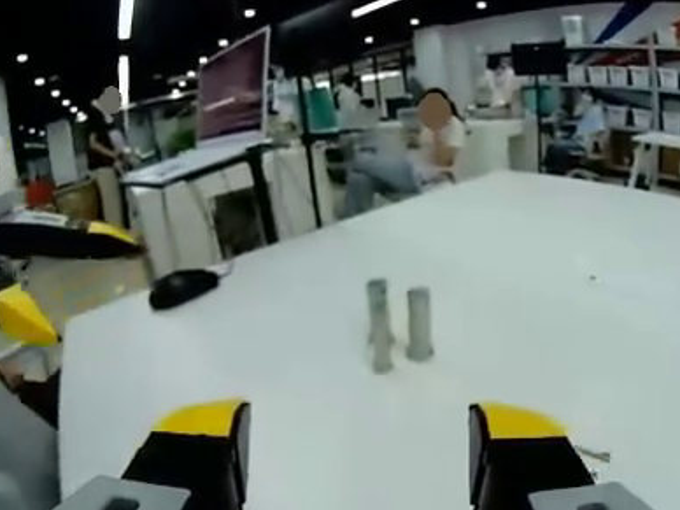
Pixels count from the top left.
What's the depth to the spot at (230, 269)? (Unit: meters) 0.577
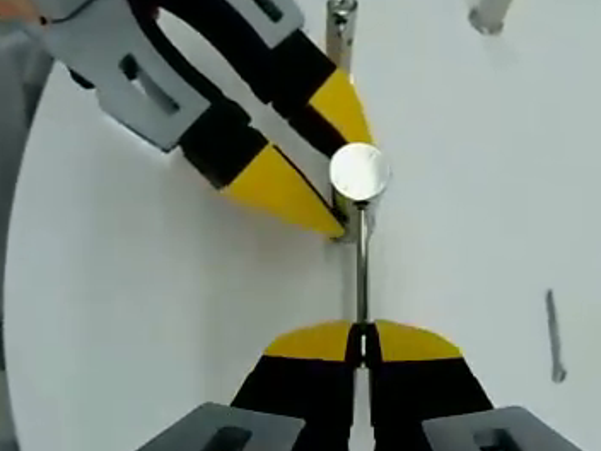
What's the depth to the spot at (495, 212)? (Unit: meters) 0.168
